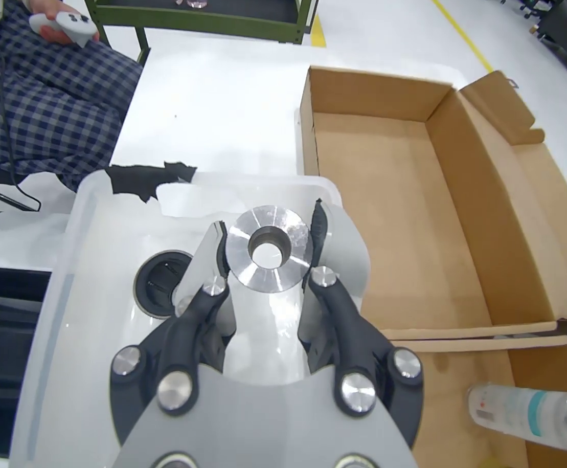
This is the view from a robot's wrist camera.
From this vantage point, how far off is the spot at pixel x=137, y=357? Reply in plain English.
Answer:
Its depth is about 6.9 cm.
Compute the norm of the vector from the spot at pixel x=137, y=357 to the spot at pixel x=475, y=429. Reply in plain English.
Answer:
Best guess: 31.7 cm.
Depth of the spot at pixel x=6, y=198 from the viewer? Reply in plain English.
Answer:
Approximately 54.7 cm.
